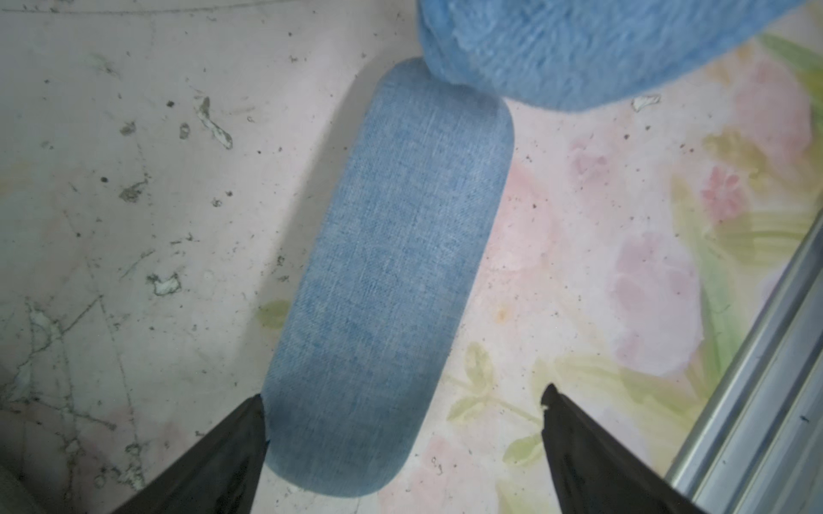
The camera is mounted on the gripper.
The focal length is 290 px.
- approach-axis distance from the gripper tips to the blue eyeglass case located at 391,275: 25 mm.
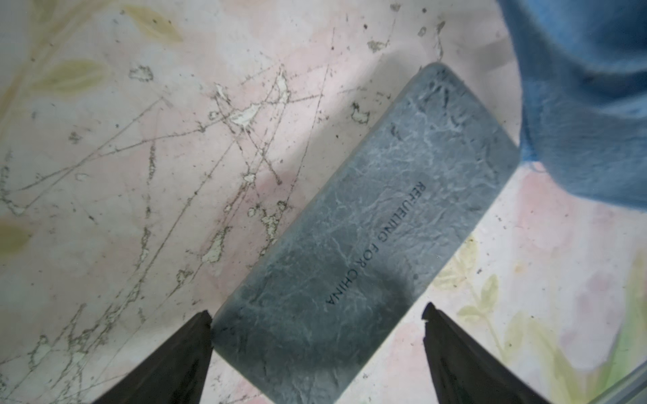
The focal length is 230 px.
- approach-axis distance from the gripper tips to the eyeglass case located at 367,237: 20 mm.
